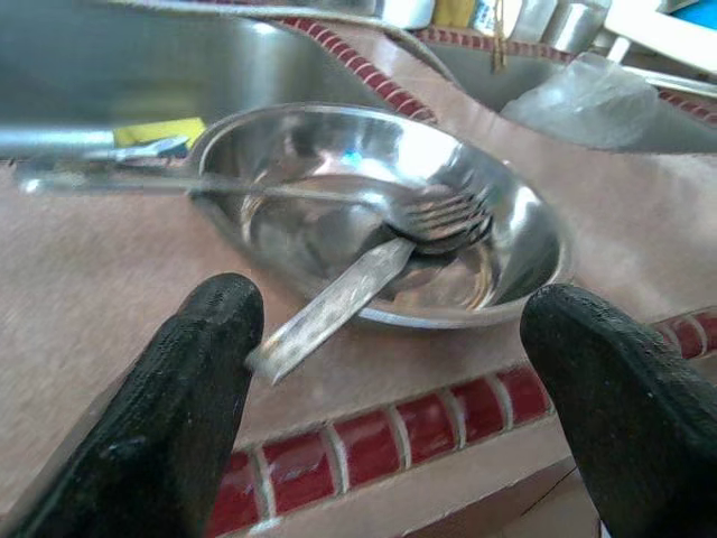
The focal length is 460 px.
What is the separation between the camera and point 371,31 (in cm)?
49.2

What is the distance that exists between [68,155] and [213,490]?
48.0cm

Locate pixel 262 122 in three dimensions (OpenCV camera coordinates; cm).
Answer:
(-4.4, -6.4, 20.0)

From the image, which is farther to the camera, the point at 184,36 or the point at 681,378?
the point at 184,36

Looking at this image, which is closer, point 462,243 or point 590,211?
point 462,243

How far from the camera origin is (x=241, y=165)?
0.619ft

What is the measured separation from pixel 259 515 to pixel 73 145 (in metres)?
0.470

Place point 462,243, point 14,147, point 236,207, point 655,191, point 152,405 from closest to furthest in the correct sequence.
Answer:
point 152,405 → point 236,207 → point 462,243 → point 655,191 → point 14,147

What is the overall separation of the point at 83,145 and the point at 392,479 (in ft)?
1.561

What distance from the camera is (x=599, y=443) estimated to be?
7.5 cm

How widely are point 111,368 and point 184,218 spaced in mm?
72

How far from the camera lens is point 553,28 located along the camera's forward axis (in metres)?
0.695

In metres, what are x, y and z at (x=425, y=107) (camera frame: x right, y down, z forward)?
(0.049, -0.122, 0.344)

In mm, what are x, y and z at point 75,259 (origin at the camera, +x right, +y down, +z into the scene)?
(-95, -2, 149)

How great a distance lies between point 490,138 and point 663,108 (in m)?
0.448

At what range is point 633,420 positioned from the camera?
0.067 meters

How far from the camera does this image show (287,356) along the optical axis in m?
0.107

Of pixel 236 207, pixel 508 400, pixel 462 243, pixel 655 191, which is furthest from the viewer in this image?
pixel 655 191

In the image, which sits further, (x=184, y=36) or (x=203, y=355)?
(x=184, y=36)

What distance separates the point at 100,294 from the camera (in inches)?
5.52

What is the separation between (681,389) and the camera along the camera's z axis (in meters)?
0.061

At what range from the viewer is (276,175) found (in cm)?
20.4

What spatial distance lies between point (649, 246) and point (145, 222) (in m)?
0.256
